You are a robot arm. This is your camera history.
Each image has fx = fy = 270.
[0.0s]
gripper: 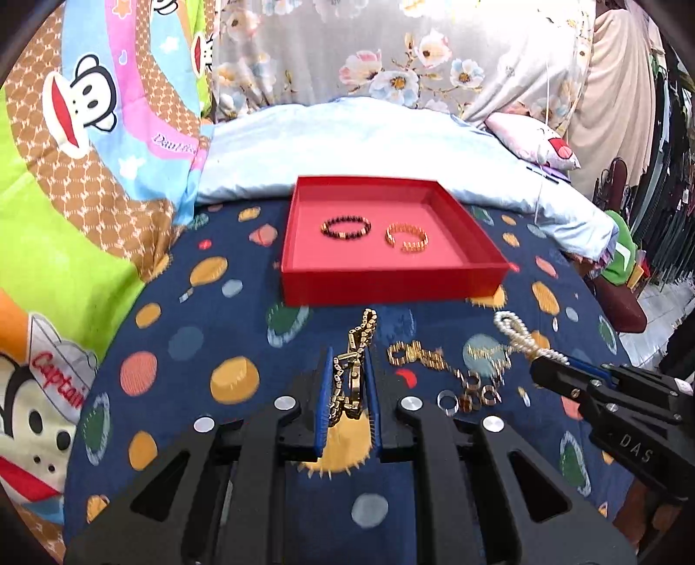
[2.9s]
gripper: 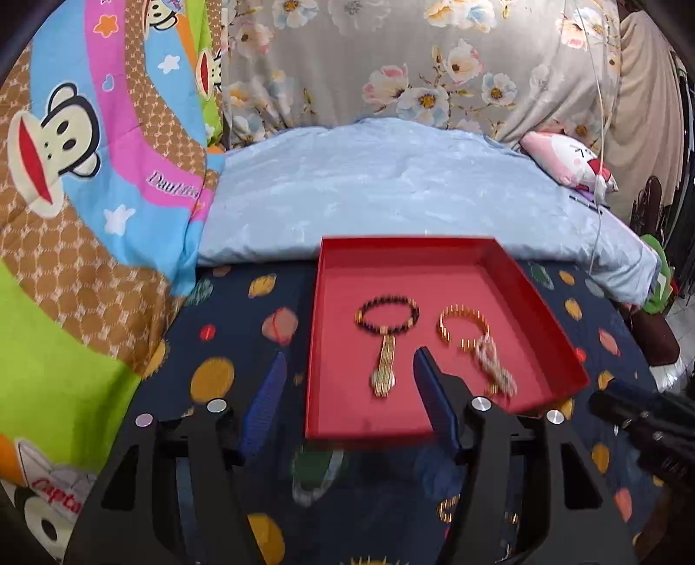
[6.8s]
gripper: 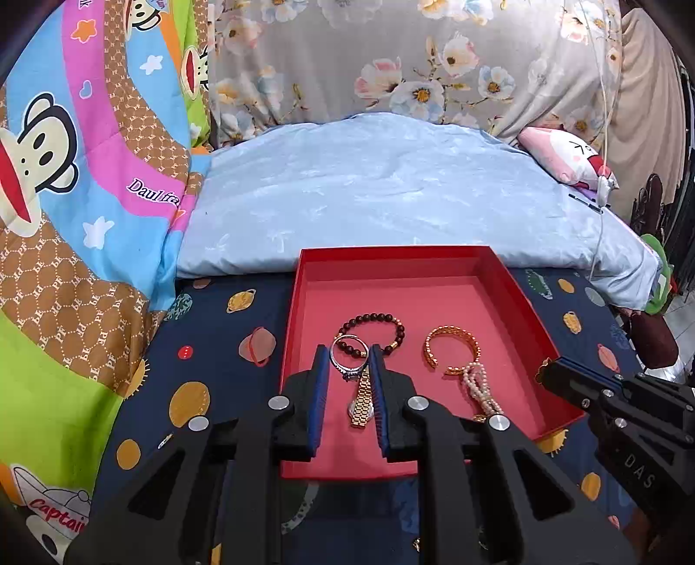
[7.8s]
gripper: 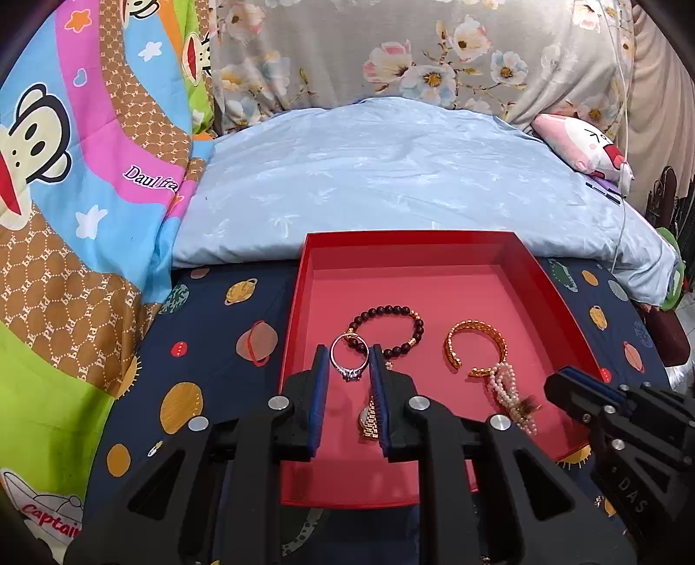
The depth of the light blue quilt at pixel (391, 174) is 16.2 inches.
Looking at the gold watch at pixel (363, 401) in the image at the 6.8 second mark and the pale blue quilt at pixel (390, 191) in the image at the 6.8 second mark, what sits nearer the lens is the gold watch.
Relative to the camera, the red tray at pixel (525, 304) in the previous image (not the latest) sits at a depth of 9.2 inches.
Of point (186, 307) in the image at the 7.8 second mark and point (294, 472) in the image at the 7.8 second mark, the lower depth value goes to point (294, 472) in the image at the 7.8 second mark.
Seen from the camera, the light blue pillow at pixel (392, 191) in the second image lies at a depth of 18.8 inches.
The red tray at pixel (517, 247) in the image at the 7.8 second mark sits 10.1 inches from the camera.
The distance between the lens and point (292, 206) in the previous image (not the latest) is 16.3 inches.
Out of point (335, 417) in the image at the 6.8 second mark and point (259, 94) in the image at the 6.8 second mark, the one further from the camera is point (259, 94) in the image at the 6.8 second mark.
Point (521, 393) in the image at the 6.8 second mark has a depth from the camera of 8.1 inches.
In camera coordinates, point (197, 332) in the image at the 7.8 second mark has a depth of 9.5 inches.
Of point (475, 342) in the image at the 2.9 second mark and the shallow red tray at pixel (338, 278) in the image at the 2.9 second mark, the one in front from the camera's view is point (475, 342) in the image at the 2.9 second mark.
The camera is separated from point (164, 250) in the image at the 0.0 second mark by 12.8 inches.
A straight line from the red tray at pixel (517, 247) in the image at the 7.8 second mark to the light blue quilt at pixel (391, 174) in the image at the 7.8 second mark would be 9.4 inches long.
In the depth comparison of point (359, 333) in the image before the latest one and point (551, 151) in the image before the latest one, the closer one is point (359, 333) in the image before the latest one.
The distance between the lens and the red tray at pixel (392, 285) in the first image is 10.0 inches.
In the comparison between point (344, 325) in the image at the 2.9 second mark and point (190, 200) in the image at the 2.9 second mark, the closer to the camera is point (344, 325) in the image at the 2.9 second mark.
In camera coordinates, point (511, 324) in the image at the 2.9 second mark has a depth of 10.6 inches.
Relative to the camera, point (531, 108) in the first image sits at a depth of 33.5 inches.
